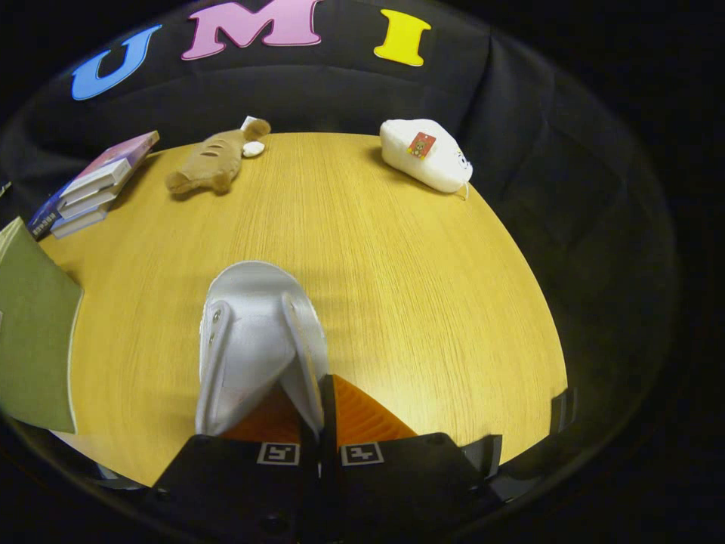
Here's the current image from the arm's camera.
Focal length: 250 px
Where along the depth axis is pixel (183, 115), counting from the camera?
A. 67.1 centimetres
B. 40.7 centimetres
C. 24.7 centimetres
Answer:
B.
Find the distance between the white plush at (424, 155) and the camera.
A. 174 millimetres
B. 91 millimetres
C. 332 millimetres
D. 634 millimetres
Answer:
C.
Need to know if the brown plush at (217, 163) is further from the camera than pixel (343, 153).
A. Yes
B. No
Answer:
B.
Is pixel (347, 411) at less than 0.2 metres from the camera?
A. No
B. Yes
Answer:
B.
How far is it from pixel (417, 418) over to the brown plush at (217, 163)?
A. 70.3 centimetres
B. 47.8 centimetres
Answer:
B.
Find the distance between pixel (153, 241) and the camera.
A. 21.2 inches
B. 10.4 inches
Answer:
B.
